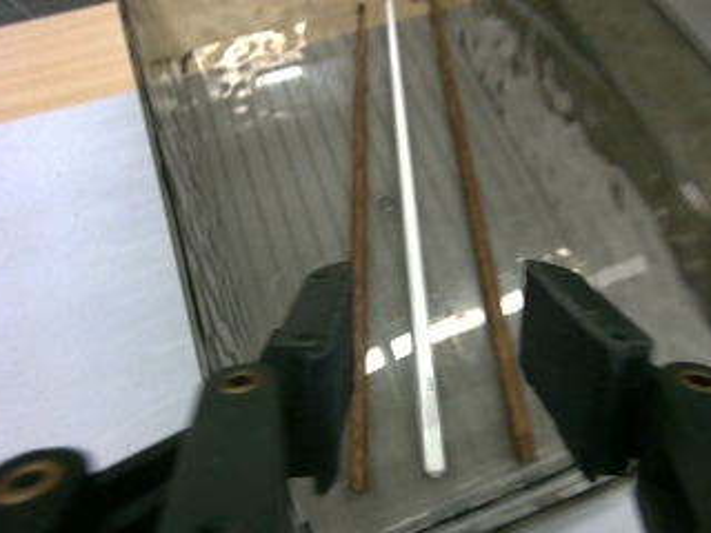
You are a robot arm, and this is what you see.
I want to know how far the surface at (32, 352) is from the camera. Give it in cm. 21
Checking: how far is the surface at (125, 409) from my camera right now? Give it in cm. 20
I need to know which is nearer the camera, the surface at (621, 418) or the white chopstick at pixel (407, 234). surface at (621, 418)
